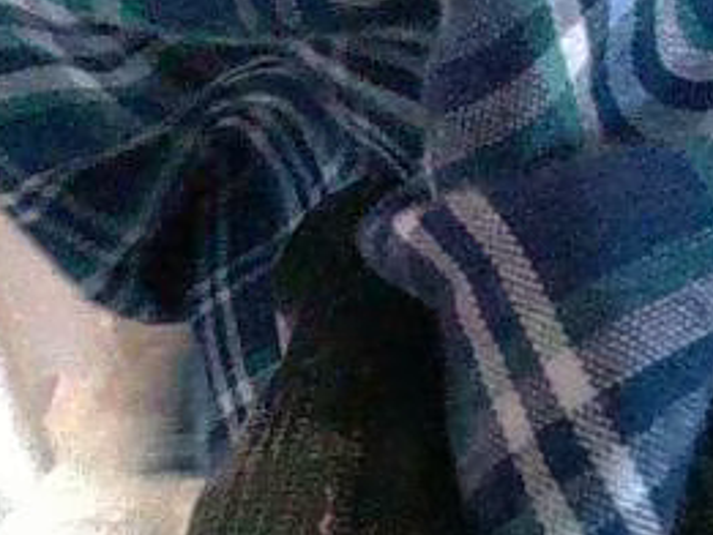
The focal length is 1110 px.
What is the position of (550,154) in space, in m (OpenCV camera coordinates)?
(0.012, -0.007, 0.068)

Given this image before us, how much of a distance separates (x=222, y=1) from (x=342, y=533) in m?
0.045

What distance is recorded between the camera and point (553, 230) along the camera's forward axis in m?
0.062

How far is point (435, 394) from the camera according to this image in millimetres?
65

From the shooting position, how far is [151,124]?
0.372ft

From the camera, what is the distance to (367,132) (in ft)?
0.294

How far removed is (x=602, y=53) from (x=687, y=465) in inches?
1.03

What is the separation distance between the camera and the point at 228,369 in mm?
128

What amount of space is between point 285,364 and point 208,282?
0.061 meters

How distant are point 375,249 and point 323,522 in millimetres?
19

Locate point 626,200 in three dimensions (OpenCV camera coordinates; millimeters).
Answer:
(15, -4, 62)

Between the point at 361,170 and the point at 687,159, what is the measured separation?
3.2 centimetres

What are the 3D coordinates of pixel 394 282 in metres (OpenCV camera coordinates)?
(0.002, 0.001, 0.069)

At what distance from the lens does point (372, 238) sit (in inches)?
2.80

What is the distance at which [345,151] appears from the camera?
9.7 centimetres

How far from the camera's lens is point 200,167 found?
0.119m

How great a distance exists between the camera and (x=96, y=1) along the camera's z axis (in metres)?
0.092
